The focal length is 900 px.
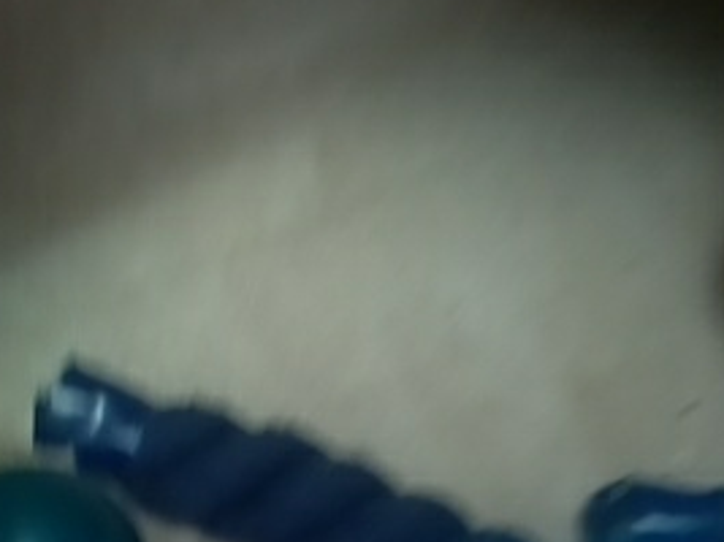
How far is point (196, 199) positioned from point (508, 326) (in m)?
0.05

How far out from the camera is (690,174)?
13.8 centimetres

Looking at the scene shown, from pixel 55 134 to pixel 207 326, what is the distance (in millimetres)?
32

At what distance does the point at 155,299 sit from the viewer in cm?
11.9

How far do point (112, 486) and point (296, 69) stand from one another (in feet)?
0.20

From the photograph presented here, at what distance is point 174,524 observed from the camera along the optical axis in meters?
0.11

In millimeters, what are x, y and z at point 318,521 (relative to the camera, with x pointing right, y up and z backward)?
(-5, -31, -109)

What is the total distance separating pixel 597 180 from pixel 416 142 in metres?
0.03

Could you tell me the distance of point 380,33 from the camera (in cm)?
12.9

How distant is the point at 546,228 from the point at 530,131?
1.4 cm

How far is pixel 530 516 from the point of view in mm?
123

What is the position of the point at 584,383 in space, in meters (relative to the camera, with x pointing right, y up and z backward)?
(0.030, -0.015, -0.128)

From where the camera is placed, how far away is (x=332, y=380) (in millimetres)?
121

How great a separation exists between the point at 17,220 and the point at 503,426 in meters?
0.07

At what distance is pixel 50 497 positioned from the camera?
87 mm

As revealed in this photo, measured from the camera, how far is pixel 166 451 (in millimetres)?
107

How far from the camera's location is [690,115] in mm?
140

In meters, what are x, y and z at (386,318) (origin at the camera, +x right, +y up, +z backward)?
(0.004, -0.006, -0.125)
